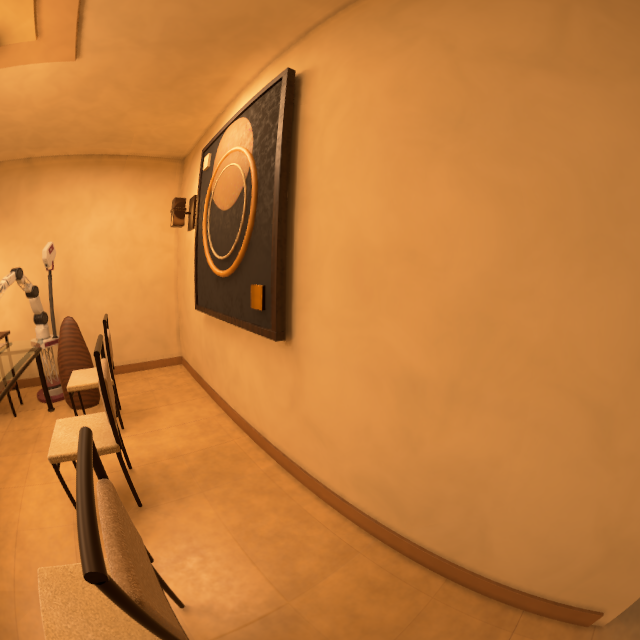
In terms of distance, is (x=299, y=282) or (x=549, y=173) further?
(x=299, y=282)

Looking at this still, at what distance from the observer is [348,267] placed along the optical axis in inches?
44.52

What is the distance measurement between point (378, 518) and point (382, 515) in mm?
44

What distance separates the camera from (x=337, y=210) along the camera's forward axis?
3.739 feet

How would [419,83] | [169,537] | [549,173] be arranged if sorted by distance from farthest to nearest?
[169,537] > [419,83] > [549,173]

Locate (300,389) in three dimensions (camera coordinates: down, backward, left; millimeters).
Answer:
(382, -1476, 107)

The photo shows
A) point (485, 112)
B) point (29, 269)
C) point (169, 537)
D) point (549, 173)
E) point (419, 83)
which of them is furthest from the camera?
point (29, 269)

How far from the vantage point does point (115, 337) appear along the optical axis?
2.953 m

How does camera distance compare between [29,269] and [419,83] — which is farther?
[29,269]

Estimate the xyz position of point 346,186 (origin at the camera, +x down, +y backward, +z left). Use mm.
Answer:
(-575, -1084, -114)

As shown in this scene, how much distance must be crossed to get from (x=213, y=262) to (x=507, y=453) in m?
2.243

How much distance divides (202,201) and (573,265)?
106.37 inches

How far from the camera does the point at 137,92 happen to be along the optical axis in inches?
56.27

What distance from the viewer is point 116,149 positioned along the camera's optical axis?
2346 millimetres

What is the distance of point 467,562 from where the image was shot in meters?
0.733

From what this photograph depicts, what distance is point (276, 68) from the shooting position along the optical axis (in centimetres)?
138.3

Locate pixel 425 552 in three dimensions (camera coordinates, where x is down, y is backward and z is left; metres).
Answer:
(1.073, -0.879, -0.487)

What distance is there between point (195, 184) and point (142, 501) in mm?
3102

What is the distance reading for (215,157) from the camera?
1997 mm

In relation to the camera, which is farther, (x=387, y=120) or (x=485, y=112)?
(x=387, y=120)

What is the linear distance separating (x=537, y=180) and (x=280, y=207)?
115.0 centimetres

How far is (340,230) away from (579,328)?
3.190 feet

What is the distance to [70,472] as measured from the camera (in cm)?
116.0
